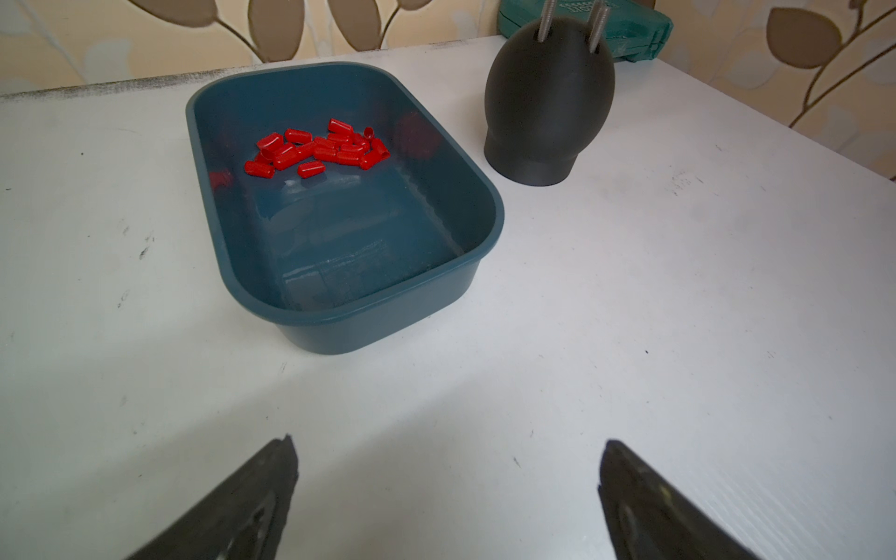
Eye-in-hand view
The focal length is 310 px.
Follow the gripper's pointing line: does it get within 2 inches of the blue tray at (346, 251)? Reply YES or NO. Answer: NO
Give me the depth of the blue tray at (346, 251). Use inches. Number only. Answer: 9.8
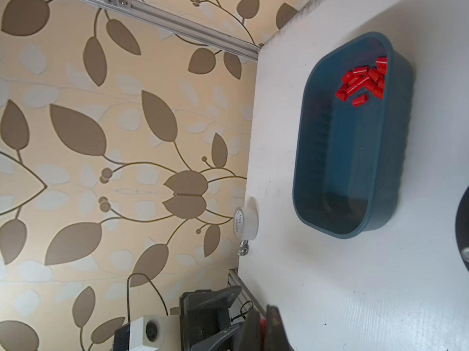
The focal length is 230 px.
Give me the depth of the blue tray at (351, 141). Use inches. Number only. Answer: 15.0
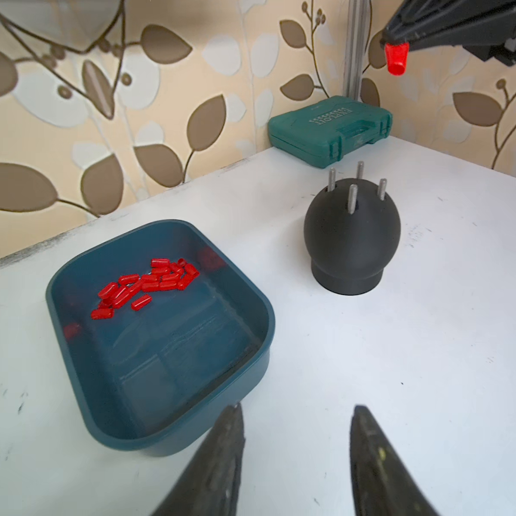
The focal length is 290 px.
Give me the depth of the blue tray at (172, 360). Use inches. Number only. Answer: 12.2
